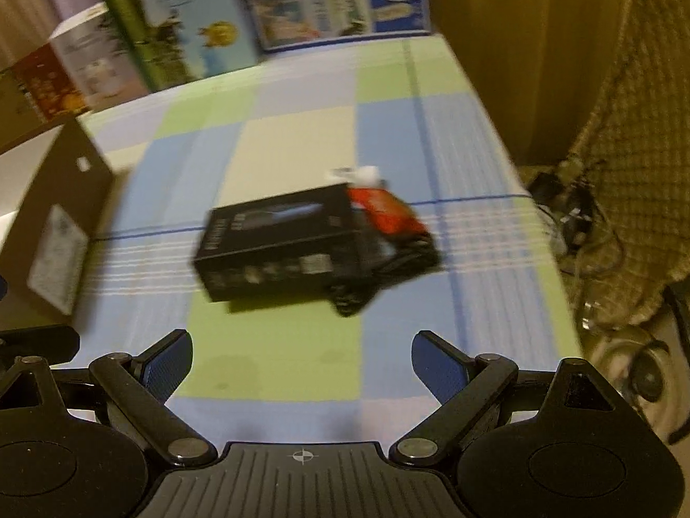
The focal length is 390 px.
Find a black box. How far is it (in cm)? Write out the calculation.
Pixel: (307, 239)
Edge pixels: (194, 264), (371, 228)
Span in the image = √((371 - 194)² + (264 - 228)²) = 181 px
Actual span ≈ 13.5 cm
Depth = focal length × actual span / span in the image = 390 × 13.5 / 181 = 29.1 cm
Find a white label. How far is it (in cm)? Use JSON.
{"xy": [61, 251], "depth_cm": 35.0}
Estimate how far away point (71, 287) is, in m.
0.356
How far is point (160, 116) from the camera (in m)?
0.560
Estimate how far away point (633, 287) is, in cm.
52.9
